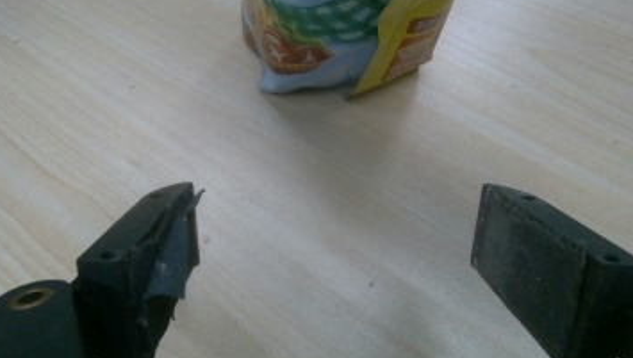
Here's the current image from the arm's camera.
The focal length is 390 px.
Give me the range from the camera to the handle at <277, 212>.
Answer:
Not found
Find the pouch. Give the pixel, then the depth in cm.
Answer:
<341, 25>, 12.8 centimeters
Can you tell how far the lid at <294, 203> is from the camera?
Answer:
Not in view
